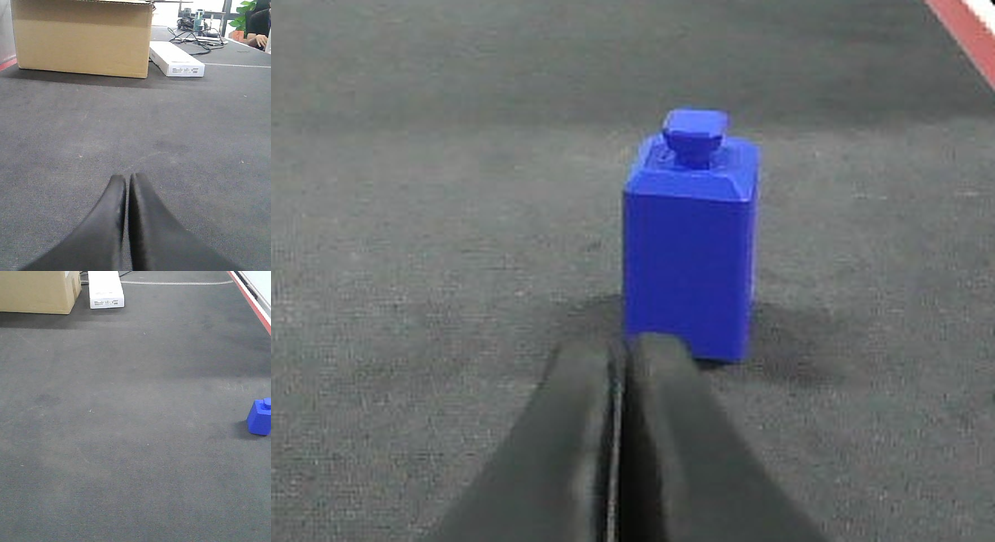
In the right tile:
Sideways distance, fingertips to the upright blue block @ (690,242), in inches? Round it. right by 1
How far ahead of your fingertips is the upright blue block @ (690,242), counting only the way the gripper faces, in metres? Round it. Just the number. 0.25
